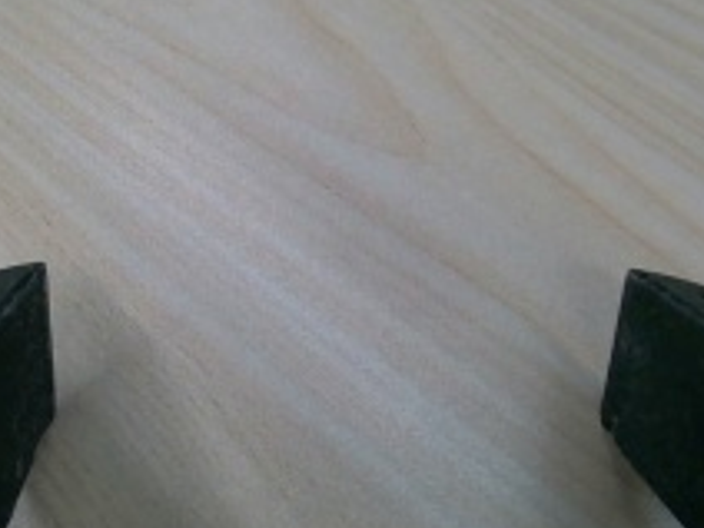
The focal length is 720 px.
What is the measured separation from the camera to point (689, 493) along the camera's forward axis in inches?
3.21

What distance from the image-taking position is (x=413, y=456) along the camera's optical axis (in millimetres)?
105

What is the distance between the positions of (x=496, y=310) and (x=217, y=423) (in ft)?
0.15

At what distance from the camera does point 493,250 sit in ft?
0.40

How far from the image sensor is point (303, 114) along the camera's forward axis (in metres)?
0.13

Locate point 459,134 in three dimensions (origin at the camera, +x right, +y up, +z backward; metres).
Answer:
(0.019, 0.023, -0.133)

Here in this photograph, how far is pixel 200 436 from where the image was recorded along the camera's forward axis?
4.01 inches

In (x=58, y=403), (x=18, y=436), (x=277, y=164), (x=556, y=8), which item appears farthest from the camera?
(x=556, y=8)

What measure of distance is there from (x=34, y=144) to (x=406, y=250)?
67 mm

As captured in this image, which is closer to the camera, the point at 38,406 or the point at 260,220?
the point at 38,406

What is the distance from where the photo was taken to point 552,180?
0.13 meters

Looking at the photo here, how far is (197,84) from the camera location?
131 millimetres

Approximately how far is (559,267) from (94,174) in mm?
79

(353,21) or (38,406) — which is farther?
(353,21)

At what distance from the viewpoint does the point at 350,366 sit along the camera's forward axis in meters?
0.11

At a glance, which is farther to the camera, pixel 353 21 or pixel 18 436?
pixel 353 21

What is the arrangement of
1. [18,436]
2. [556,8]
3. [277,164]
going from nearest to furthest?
1. [18,436]
2. [277,164]
3. [556,8]

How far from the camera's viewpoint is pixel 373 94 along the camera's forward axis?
13.5cm

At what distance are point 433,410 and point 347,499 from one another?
0.060 ft

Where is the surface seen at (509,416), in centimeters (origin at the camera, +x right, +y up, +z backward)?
(2.3, -2.2, -11.0)

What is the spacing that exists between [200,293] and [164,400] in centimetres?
1.8

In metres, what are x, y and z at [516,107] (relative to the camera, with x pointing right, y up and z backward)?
(0.030, 0.029, -0.137)
